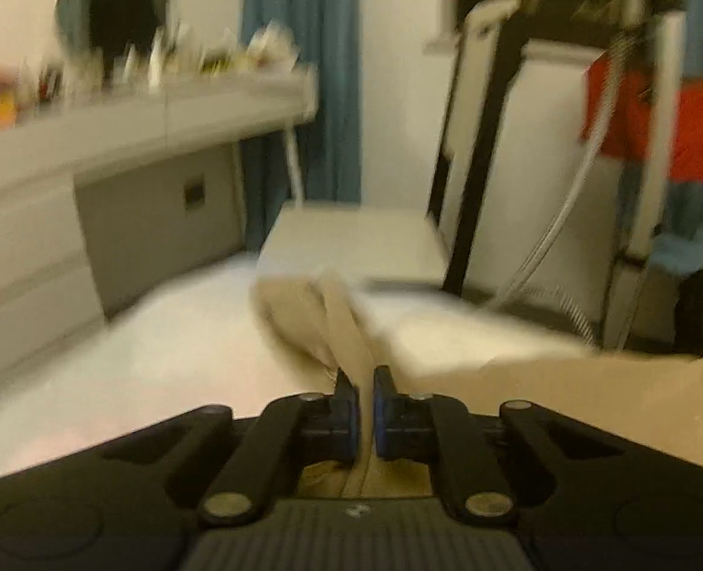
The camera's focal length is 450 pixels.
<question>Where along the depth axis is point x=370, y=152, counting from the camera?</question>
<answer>4.9 feet</answer>
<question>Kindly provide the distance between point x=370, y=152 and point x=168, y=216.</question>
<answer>2.4 feet</answer>
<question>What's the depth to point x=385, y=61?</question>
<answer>4.3 feet</answer>
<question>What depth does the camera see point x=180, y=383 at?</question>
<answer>0.7 feet</answer>
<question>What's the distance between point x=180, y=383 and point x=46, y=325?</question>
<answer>2.5 feet</answer>
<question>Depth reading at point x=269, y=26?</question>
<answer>4.3 feet</answer>
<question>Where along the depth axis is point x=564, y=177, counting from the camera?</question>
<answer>3.7 feet</answer>
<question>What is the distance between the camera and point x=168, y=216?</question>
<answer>4.6 feet</answer>
